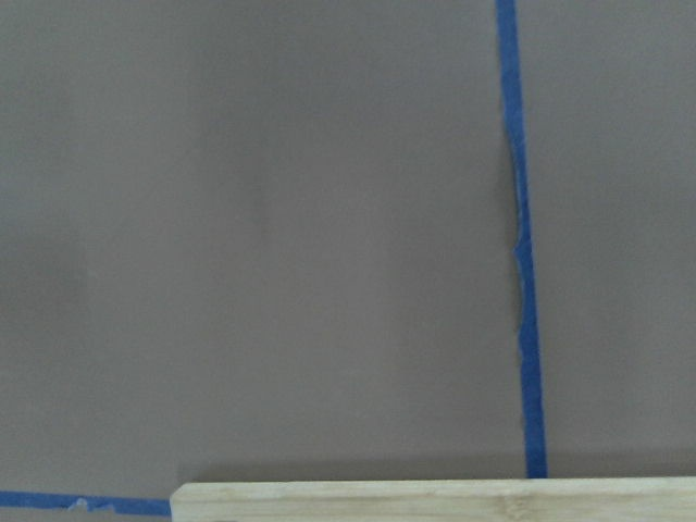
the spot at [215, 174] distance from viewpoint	30 cm.
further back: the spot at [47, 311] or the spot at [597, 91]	The spot at [47, 311].
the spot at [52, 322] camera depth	32 cm.
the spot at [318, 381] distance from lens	28 cm.
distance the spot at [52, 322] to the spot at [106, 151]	11 cm.
